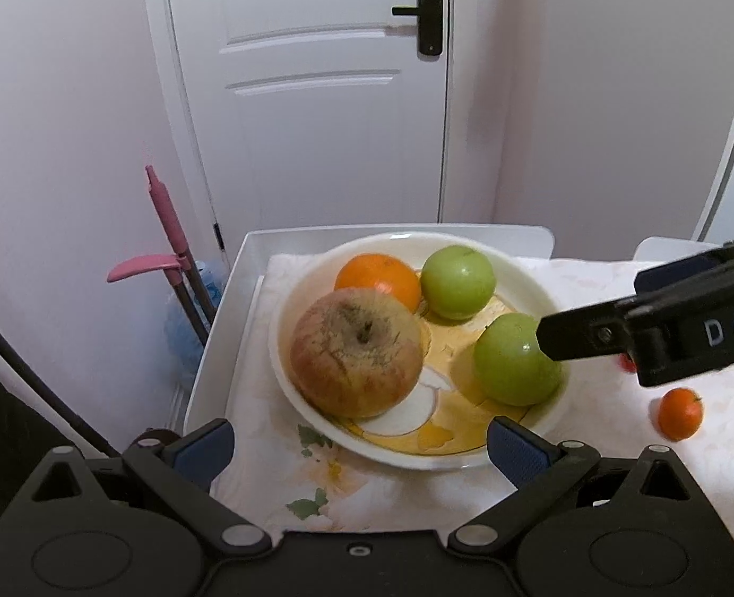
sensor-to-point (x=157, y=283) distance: 989 millimeters
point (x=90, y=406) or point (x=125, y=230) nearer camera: point (x=90, y=406)
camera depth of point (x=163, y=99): 961 millimeters
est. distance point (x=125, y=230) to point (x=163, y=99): 454 millimeters
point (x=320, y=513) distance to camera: 185 millimeters
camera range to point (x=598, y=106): 599 millimeters
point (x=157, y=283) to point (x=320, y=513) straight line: 990 millimeters
